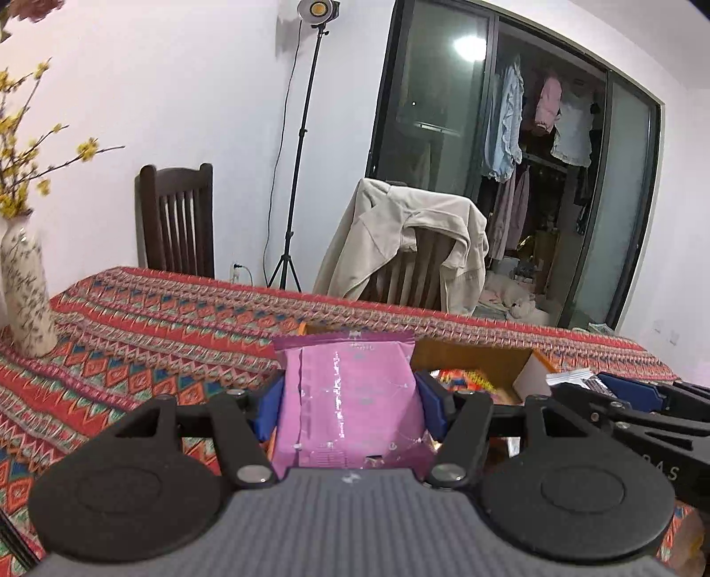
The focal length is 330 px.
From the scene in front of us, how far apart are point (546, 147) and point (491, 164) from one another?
89.9cm

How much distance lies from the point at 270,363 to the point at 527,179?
10.647 feet

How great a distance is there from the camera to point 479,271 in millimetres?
1163

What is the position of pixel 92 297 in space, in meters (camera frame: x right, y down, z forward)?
(-0.470, 0.003, 0.466)

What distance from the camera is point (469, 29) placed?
1.501 meters

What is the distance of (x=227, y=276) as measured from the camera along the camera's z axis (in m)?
1.405

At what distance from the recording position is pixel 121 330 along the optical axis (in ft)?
1.335

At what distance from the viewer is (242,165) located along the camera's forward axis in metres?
1.298

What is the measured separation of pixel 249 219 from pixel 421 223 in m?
0.824

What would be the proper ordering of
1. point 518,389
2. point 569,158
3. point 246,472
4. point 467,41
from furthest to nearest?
point 569,158
point 467,41
point 518,389
point 246,472

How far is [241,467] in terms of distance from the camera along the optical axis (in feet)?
0.204

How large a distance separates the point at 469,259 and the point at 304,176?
100.1 centimetres

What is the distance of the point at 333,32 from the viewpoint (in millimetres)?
1402

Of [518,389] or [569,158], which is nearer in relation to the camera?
[518,389]

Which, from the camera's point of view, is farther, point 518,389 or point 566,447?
point 518,389

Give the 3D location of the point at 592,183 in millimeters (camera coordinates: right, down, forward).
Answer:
(2354, -1099, 2488)

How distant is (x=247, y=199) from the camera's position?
142.8 centimetres

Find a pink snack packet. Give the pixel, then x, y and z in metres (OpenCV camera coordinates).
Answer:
[351, 400], at (-0.001, 0.041, 0.127)
